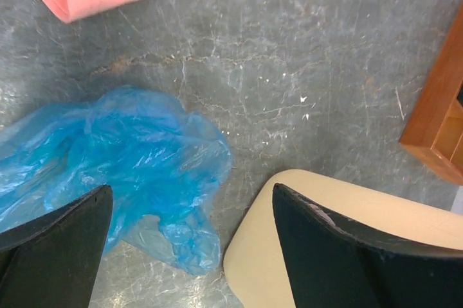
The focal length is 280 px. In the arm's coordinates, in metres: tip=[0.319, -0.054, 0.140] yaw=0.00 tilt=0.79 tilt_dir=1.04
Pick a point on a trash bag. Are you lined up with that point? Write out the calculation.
Trash bag: pixel (125, 141)
Spot straight below the gripper: (169, 174)
Offset right in the image ~ -0.021 m
Offset up in the image ~ 0.020 m
Image right, in the arm's axes = (cos(yaw), sin(yaw)) = (cos(0.00), sin(0.00)) = (1.000, 0.000)
Image up, in the arm's axes = (-sin(yaw), cos(yaw)) = (0.000, 1.000)
Move = offset right * image right + offset up * image up = -0.021 * (1.000, 0.000) + 0.020 * (0.000, 1.000) = (-0.021, 0.020) m
Goal = tip + move = (0.319, -0.054) + (-0.021, 0.020) = (0.298, -0.034) m
Distance to move = sqrt((-0.021)**2 + 0.020**2) = 0.029 m
Lined up (within 0.02 m)? 0.029 >= 0.02, so no
